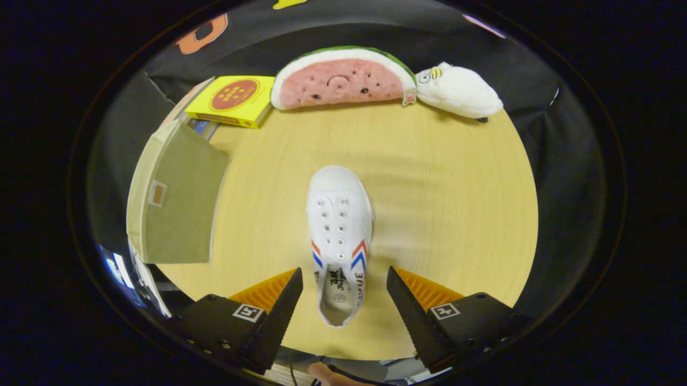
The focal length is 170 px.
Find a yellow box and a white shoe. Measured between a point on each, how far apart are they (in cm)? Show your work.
Yellow box: pixel (232, 100), depth ≈ 28.3 cm
White shoe: pixel (340, 236), depth ≈ 19.7 cm
Difference in the image plane ≈ 43.1 cm
Depth difference = 28.3 − 19.7 = 8.6 cm
Total distance = √(difference in the image plane² + depth difference²) = √(43.1² + 8.6²) = 43.9 cm
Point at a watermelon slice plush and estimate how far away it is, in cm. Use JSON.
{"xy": [342, 79], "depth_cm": 23.5}
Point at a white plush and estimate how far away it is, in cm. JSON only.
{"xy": [459, 91], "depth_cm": 20.1}
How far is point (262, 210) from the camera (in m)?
0.265
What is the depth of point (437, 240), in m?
0.224
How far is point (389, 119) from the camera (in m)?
0.297
